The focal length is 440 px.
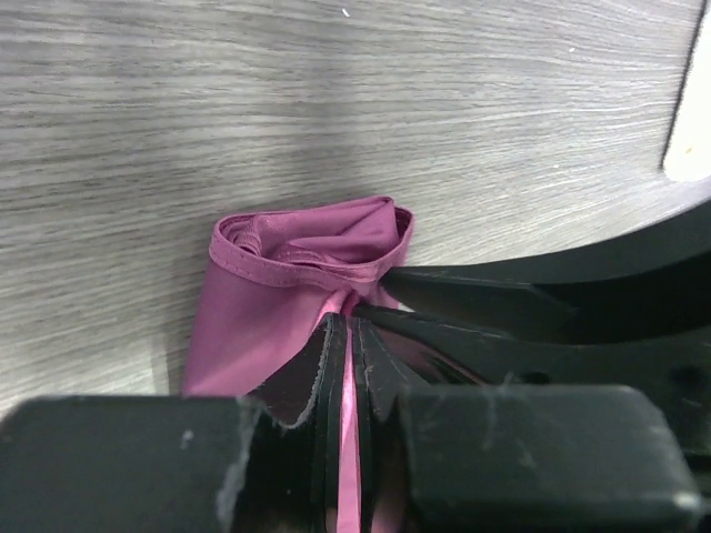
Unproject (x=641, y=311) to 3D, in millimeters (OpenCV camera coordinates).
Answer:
(73, 11, 111)

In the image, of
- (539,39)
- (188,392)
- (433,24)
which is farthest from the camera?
(539,39)

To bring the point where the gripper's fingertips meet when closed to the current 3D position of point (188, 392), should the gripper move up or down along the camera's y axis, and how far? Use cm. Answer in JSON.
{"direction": "down", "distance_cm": 2.3}

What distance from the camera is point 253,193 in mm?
146

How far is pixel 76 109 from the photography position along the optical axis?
0.108 m

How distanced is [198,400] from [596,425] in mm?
31

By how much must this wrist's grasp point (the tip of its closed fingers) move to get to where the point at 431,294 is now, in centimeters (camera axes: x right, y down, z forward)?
(3.0, -0.9, 0.8)

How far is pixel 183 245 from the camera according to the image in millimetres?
136

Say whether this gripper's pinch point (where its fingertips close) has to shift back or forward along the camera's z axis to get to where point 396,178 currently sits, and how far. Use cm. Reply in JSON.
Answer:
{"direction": "forward", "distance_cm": 3.5}

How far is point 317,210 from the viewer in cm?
15.7

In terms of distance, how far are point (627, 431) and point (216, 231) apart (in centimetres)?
12.0

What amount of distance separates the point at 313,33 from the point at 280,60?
0.050 ft

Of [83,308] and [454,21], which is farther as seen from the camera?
[454,21]

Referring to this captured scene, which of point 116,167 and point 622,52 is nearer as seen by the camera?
point 116,167

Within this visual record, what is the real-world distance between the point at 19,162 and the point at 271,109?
7.0 cm

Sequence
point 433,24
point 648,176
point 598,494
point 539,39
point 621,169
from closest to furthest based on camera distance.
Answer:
point 598,494
point 433,24
point 539,39
point 621,169
point 648,176

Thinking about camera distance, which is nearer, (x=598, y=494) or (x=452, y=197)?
(x=598, y=494)

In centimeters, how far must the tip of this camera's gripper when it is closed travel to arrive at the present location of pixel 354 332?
2.4

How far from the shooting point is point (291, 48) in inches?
5.42

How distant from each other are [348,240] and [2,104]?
0.099 metres

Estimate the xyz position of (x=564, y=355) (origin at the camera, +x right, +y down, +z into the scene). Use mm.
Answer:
(48, 20, 99)

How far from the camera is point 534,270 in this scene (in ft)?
0.427

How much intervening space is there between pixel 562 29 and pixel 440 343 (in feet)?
0.633

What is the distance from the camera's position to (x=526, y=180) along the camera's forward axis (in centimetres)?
24.8

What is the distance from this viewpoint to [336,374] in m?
0.099

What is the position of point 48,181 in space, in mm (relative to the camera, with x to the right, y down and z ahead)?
(-78, -22, 109)

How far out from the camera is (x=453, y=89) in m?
0.188
